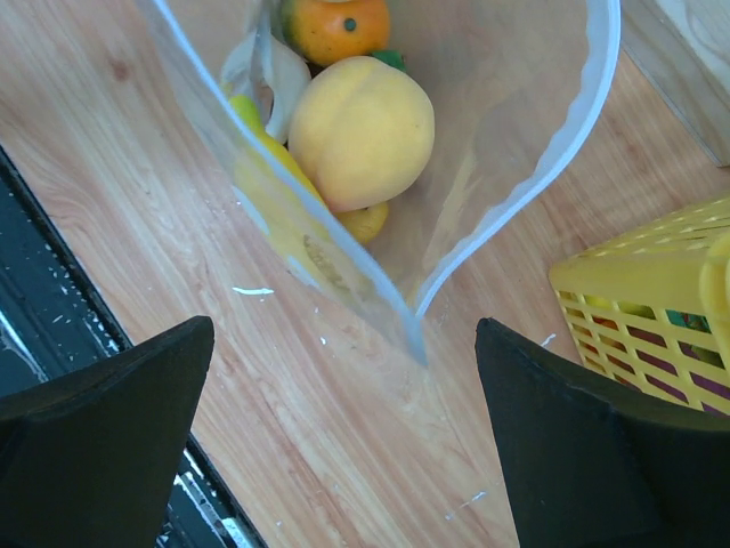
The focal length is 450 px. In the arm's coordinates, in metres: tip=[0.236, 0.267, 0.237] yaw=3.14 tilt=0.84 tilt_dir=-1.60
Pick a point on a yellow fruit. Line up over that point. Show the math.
Yellow fruit: pixel (361, 130)
Spot straight below the gripper: (345, 288)
Gap right in the image ≈ 0.009 m
Gap up in the image ≈ 0.086 m
Image right, in the arm's axes = (cos(yaw), sin(yaw)) = (cos(3.14), sin(3.14)) = (-1.000, 0.002)
Image up, in the arm's axes = (-sin(yaw), cos(yaw)) = (-0.002, -1.000)
Move = gap right × image right + gap up × image up = 0.009 × (-1.000, 0.002) + 0.086 × (-0.002, -1.000) = (-0.009, -0.086) m
New position = tip + move = (0.236, 0.267) + (-0.009, -0.086) = (0.227, 0.181) m
Length of the move = √((-0.009)² + (-0.086)²) = 0.086 m
Lined up to begin with (within 0.02 m)? 0.086 ≥ 0.02, so no
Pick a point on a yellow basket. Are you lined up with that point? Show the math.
Yellow basket: pixel (645, 297)
Spot straight below the gripper: (345, 288)
Gap right in the image ≈ 0.147 m
Gap up in the image ≈ 0.004 m
Image right, in the arm's axes = (cos(yaw), sin(yaw)) = (cos(3.14), sin(3.14)) = (-1.000, 0.002)
Image up, in the arm's axes = (-sin(yaw), cos(yaw)) = (-0.002, -1.000)
Move = gap right × image right + gap up × image up = 0.147 × (-1.000, 0.002) + 0.004 × (-0.002, -1.000) = (-0.147, -0.004) m
New position = tip + move = (0.236, 0.267) + (-0.147, -0.004) = (0.089, 0.263) m
Length of the move = √((-0.147)² + (-0.004)²) = 0.147 m
Lined up (within 0.02 m)? 0.147 ≥ 0.02, so no
